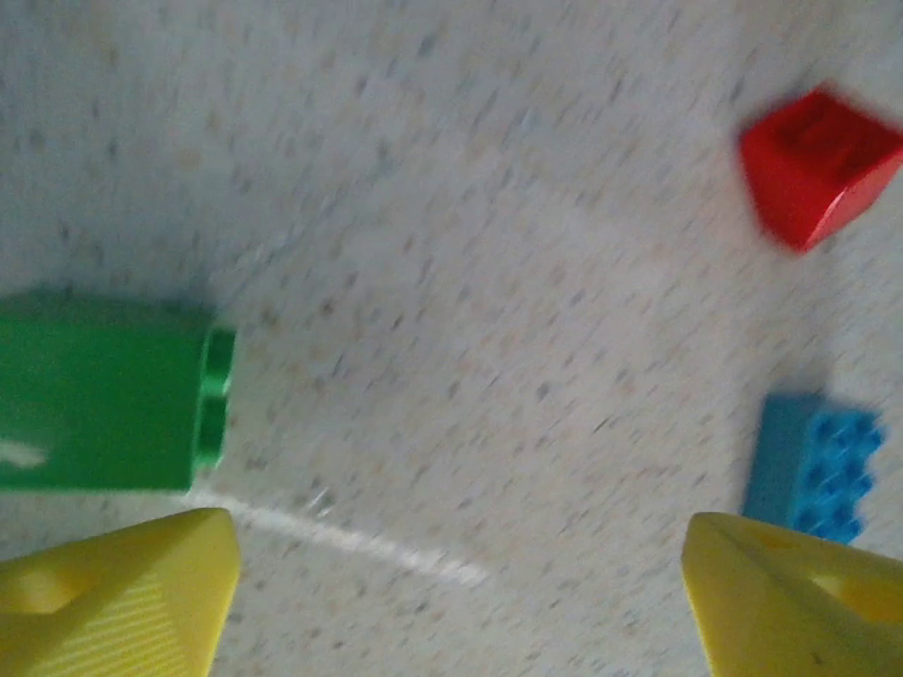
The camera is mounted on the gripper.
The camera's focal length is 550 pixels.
Of the two upright gridlines in a rule-of-thirds overlay, which one, right or left, is closer to the small red plastic studded brick seen at (820, 158)?
right
Is the small red plastic studded brick seen at (820, 158) closer to the image's right edge than to its left edge?
yes
Is the horizontal gap from the small blue plastic brick seen at (810, 478) to the right edge bigger than half the image width?
no
Which border of the frame, right or left, lies nearest the small blue plastic brick seen at (810, 478)?
right
